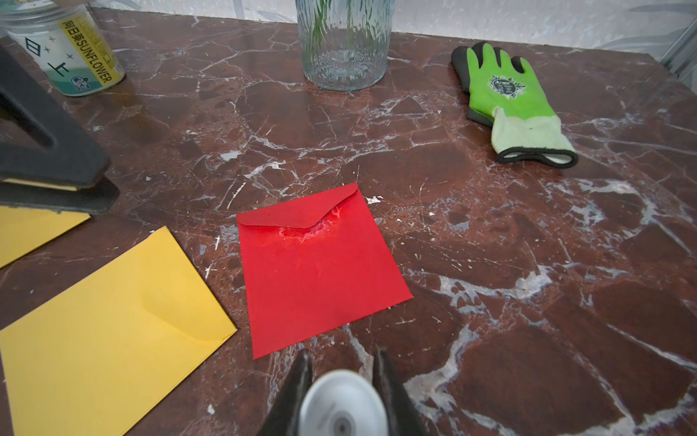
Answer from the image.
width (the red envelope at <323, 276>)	0.109 m
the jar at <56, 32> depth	0.280 m
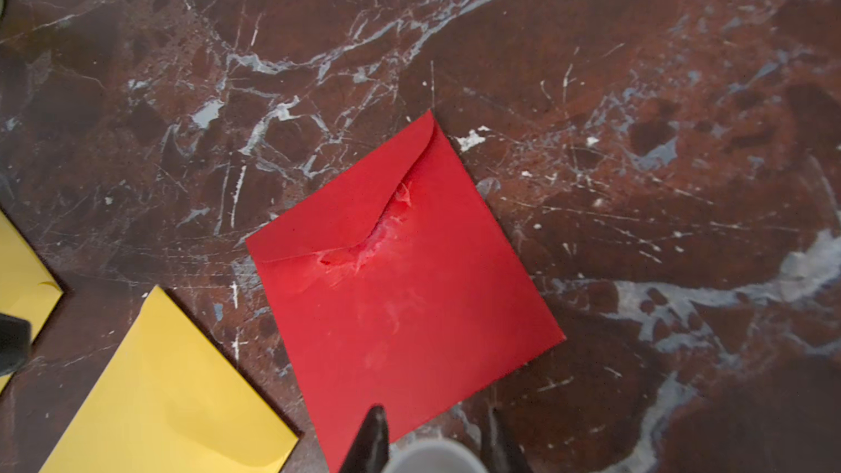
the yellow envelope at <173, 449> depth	0.175 m
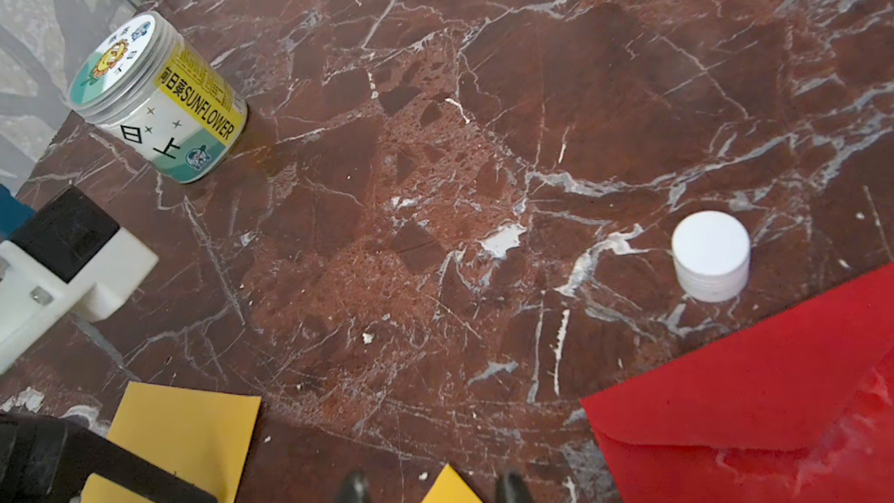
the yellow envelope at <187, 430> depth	0.263 m
